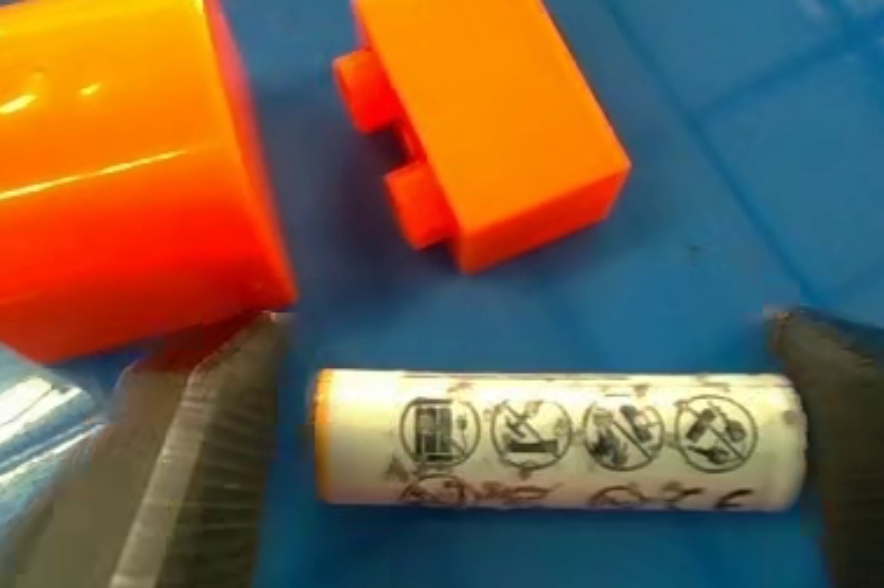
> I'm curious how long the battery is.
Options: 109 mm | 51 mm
51 mm
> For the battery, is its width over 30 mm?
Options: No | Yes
No
